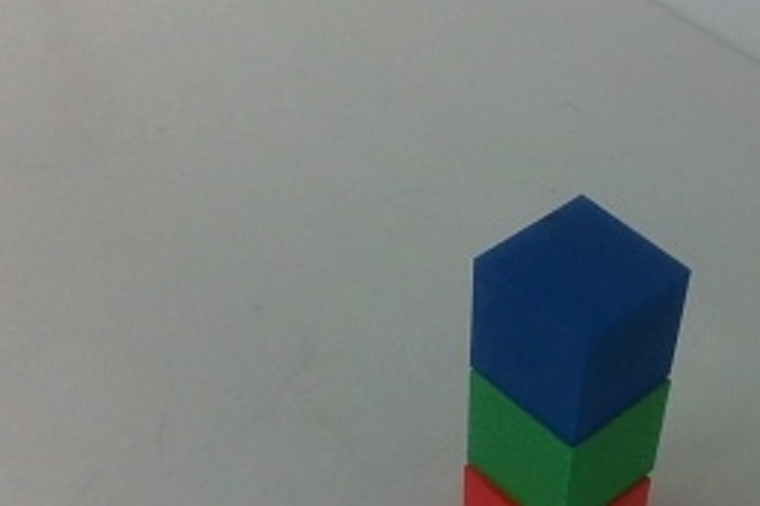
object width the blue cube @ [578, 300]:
7.2 cm.
